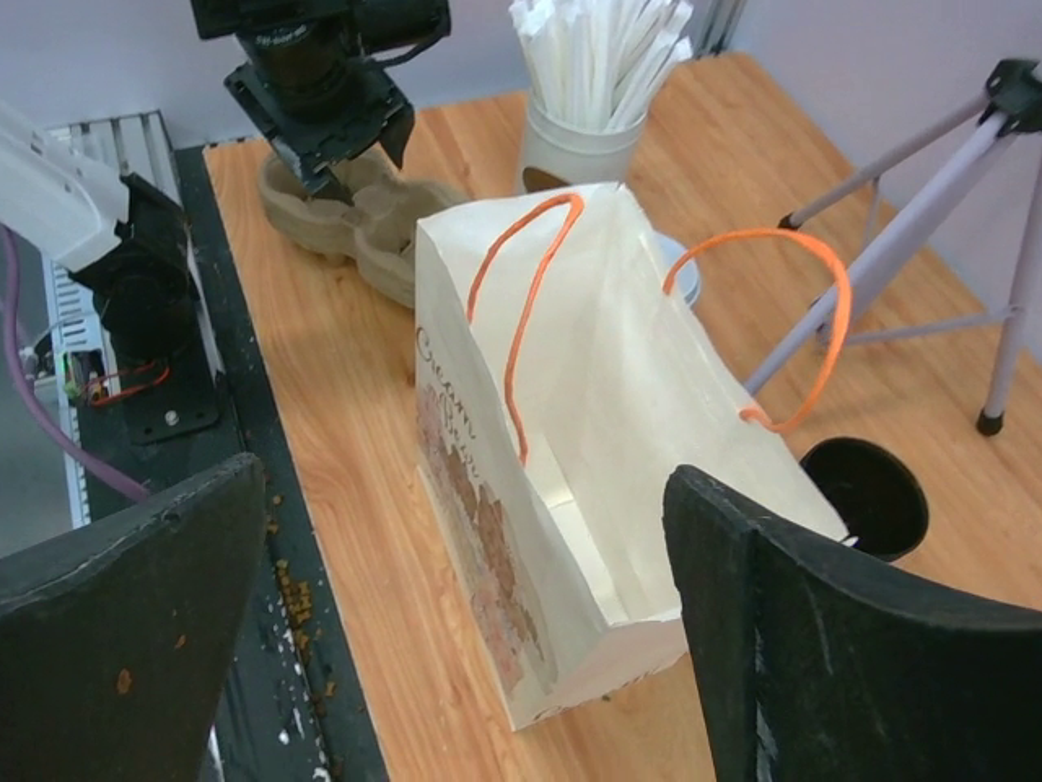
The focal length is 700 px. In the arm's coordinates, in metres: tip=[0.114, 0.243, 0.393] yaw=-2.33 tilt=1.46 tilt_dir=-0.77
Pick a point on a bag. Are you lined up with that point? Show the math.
Bag: at (582, 395)
Where the gripper would land if it went straight down: (426, 725)
Error right in the picture ≈ 0.095 m
Error up in the picture ≈ 0.199 m
Picture right, in the arm's axes = (cos(yaw), sin(yaw)) = (cos(-2.33), sin(-2.33)) = (-0.688, -0.725)
Picture up, in the arm's axes = (-sin(yaw), cos(yaw)) = (0.725, -0.688)
Move = error right · picture right + error up · picture up = 0.095 · (-0.688, -0.725) + 0.199 · (0.725, -0.688) = (0.079, -0.206) m
Target = tip + move = (0.114, 0.243) + (0.079, -0.206) = (0.193, 0.037) m
Distance to move = √(0.079² + (-0.206)²) = 0.221 m
Lined up (within 0.02 m)? 0.221 ≥ 0.02, so no
